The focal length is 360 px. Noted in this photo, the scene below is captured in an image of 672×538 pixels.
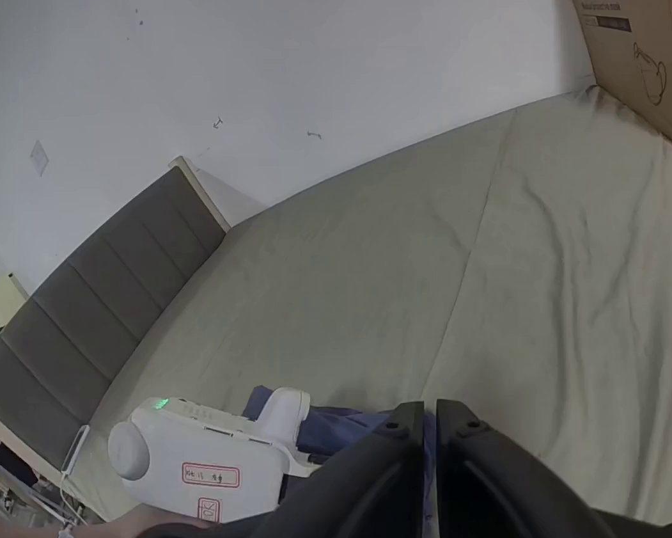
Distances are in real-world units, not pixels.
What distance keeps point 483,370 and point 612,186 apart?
361mm

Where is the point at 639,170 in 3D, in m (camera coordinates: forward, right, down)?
(0.415, 0.467, -0.158)

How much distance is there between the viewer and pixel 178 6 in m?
1.040

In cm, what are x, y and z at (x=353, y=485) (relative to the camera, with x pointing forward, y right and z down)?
(7.0, 0.1, 4.6)

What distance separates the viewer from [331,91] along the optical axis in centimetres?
110.2

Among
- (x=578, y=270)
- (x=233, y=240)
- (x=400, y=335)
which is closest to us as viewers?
(x=578, y=270)

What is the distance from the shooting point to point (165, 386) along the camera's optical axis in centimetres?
73.3

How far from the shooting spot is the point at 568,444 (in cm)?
23.2

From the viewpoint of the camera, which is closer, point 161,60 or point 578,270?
point 578,270

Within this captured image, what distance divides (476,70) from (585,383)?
0.979 m

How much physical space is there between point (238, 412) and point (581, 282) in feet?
1.653

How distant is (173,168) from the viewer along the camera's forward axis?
1393mm

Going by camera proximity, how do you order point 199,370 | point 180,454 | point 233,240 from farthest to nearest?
point 233,240
point 199,370
point 180,454

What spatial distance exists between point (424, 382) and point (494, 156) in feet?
1.876

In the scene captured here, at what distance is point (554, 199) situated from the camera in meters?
0.484

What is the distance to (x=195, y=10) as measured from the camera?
1.038m

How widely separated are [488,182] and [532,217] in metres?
0.183

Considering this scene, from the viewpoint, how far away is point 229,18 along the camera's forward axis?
1034 mm

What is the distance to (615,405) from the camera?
0.227m

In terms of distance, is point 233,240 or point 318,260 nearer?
point 318,260

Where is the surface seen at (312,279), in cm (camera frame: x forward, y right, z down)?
(71.8, -4.6, 2.1)

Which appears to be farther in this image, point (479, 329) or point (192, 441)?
point (479, 329)

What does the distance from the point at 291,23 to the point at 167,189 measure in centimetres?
76.6
